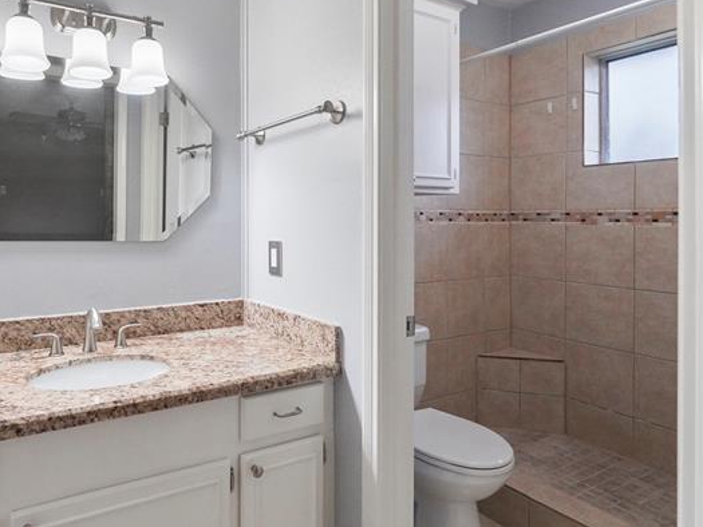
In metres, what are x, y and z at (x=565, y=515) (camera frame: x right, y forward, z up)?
(0.74, 2.18, -0.92)

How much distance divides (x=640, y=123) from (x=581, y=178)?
0.36m

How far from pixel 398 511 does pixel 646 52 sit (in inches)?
99.2

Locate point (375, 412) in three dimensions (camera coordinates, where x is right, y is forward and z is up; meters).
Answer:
(0.04, 1.43, -0.39)

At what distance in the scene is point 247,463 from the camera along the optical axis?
1338 millimetres

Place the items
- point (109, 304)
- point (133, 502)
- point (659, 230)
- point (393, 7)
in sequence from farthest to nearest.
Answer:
1. point (659, 230)
2. point (109, 304)
3. point (393, 7)
4. point (133, 502)

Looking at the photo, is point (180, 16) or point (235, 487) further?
point (180, 16)

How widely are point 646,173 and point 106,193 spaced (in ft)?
8.01

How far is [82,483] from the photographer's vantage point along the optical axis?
3.45 ft

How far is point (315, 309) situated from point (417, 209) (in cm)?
122

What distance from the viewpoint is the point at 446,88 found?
214 centimetres

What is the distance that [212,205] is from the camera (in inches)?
72.2

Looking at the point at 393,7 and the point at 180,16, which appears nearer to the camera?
the point at 393,7

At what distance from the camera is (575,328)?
2.98 metres

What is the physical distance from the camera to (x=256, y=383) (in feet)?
4.34

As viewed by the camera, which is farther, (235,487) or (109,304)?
(109,304)

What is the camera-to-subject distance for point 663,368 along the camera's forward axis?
2736 millimetres

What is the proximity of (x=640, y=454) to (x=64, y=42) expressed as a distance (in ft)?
10.00

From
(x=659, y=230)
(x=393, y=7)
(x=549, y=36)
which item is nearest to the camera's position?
(x=393, y=7)

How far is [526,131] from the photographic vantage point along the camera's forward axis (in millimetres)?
3024

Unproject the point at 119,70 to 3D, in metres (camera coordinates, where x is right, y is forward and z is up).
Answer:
(-0.81, 1.55, 0.67)

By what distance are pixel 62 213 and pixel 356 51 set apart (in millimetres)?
1062

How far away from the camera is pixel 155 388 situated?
1.18 m
